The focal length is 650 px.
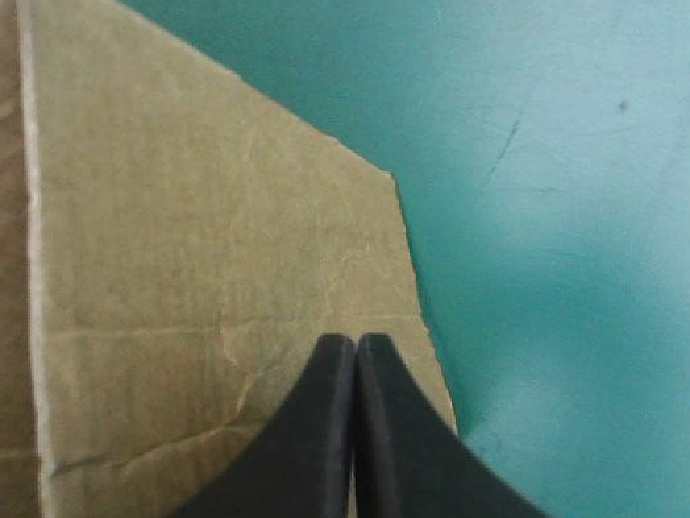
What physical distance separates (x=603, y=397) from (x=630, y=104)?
0.100 m

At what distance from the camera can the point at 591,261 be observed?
22.5cm

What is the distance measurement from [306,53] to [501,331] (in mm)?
133

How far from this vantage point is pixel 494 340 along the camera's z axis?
0.785ft

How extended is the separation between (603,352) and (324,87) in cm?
14.3

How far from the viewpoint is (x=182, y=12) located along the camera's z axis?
278 millimetres

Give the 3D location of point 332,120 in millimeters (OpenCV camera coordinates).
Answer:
(-5, -55, 257)

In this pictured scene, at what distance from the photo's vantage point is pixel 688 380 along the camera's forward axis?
21.7cm

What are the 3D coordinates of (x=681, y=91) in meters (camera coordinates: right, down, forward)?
(0.111, -0.055, 0.212)

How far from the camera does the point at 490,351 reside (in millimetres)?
240

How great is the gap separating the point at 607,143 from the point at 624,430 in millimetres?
97

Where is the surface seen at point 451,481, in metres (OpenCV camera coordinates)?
(0.012, 0.025, 0.076)

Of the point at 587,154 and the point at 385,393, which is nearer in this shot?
the point at 385,393

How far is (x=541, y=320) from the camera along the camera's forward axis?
233 mm

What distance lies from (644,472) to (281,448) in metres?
0.183

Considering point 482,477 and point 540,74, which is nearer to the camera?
point 482,477

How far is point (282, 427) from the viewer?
0.088m

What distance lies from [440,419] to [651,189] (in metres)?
0.161

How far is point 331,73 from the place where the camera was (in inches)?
10.06

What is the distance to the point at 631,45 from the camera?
0.710 feet

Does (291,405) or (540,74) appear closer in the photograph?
(291,405)
